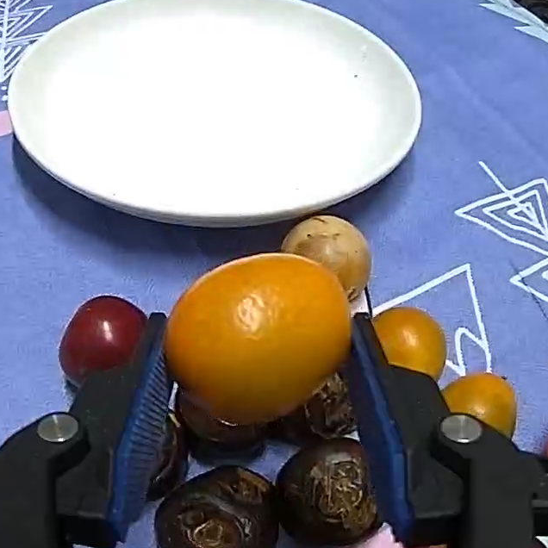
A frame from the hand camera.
If a function returns true when its first argument is farther from the camera, does `check(the red cherry tomato located at 103,347, the large orange located at 261,334)` return true?
Options: yes | no

yes

If a robot misplaced the large orange located at 261,334 onto the red cherry tomato located at 103,347's location, which direction in the image fixes it, left or right?
Options: right | left

right

Which side of the photo is the red cherry tomato located at 103,347 on, left or right?
Options: right | left

left

